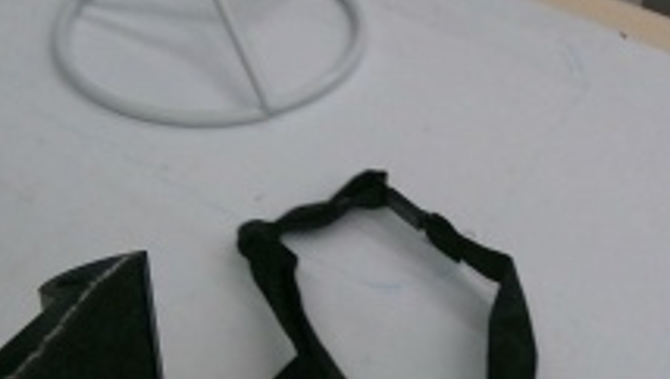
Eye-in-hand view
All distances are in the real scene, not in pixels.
Give me the direct distance from the point at 596,255 to the point at 624,305.
0.9 in
distance from camera to the point at 552,61?
12.4 in
Please compare the point at 615,252 and the point at 17,51 and say which is nearer to the camera.
The point at 615,252
